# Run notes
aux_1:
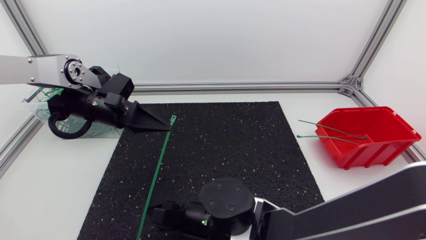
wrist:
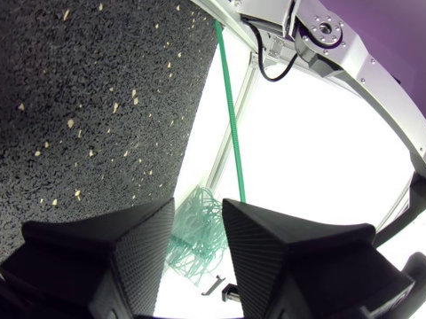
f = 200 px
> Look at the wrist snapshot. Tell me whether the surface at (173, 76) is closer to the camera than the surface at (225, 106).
Yes.
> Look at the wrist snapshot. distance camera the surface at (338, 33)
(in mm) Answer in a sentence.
In camera coordinates, the surface at (338, 33) has a depth of 147 mm.
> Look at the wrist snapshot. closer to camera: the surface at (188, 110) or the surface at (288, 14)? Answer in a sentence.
Looking at the surface at (188, 110) and the surface at (288, 14), the camera sits closer to the surface at (288, 14).
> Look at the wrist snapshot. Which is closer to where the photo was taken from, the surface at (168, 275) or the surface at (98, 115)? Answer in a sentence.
Of the surface at (168, 275) and the surface at (98, 115), the lower depth value goes to the surface at (98, 115).
